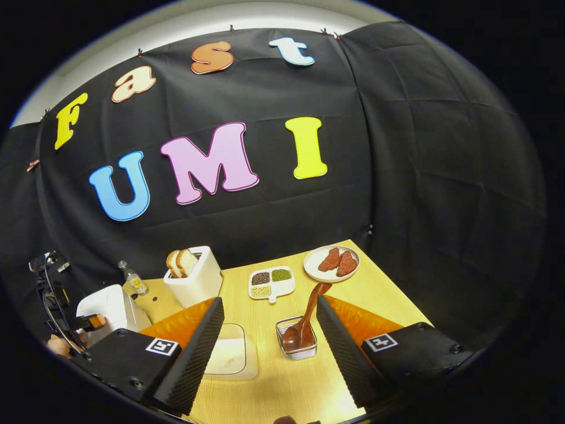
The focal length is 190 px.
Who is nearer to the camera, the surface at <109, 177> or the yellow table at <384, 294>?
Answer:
yellow table at <384, 294>
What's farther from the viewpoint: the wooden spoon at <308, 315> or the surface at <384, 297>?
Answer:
surface at <384, 297>
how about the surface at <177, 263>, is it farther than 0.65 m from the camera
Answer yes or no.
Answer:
no
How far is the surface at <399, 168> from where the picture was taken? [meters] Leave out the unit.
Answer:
0.737
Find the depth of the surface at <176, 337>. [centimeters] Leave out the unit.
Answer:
6.9
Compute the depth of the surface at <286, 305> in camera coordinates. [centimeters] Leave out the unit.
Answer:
48.2
